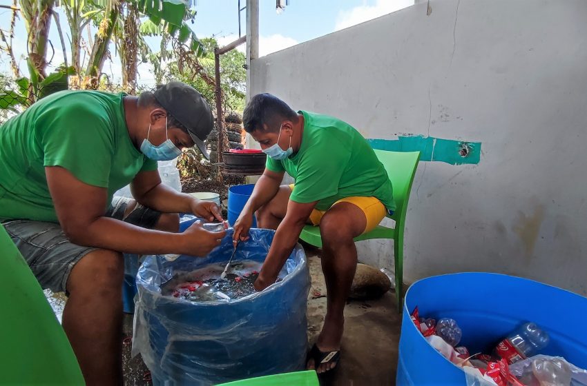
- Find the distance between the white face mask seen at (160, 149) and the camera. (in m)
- 1.194 meters
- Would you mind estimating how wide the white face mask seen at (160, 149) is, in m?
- 0.143 meters
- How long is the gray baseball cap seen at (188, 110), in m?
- 0.271 meters
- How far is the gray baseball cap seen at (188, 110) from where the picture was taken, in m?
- 1.155 meters
